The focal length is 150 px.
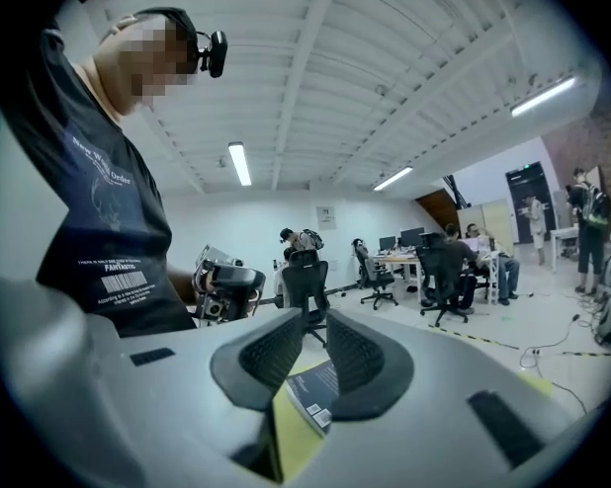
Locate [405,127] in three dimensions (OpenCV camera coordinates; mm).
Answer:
(1641, -1910, 1786)

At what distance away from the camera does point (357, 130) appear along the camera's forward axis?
1.962 m

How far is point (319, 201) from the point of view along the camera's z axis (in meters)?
3.662

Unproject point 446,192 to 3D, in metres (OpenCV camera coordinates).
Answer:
(4.792, -1.745, 3.770)

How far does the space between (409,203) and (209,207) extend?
20.222ft

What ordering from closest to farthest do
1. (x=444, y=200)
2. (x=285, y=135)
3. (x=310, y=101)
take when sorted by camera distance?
1. (x=310, y=101)
2. (x=285, y=135)
3. (x=444, y=200)

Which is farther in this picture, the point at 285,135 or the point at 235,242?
the point at 235,242

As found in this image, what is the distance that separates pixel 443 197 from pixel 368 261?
4471 mm

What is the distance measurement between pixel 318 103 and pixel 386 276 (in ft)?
9.087

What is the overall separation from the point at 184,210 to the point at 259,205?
1.896 meters

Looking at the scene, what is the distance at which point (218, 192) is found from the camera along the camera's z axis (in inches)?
128.56

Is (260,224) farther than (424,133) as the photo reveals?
Yes

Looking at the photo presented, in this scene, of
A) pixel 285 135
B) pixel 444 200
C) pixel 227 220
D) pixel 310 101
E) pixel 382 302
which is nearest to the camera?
pixel 310 101

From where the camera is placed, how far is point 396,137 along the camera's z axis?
2.066m

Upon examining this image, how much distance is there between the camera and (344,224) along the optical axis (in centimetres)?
377.6

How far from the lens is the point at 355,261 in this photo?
3.789m

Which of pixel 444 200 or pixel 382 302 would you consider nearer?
pixel 382 302

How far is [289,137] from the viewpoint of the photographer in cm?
206.7

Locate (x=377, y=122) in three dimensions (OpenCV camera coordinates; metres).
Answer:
(1.079, -1.842, 1.755)

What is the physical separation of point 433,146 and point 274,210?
3.843 metres

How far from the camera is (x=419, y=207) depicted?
467.7cm

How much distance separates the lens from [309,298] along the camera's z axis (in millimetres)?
1631

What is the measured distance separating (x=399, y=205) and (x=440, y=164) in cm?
200.5
